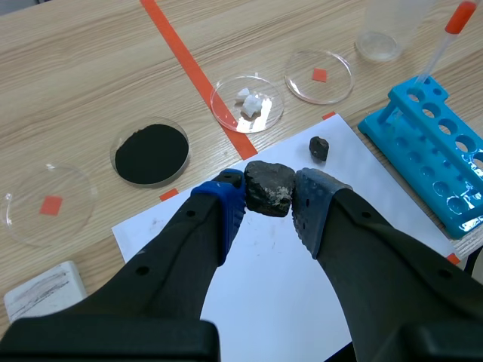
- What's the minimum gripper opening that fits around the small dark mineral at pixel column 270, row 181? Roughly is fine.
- 2 centimeters
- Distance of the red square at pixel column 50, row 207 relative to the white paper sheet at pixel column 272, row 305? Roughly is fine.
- 25 centimeters
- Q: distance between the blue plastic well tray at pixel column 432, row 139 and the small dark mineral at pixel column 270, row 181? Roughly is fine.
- 22 centimeters
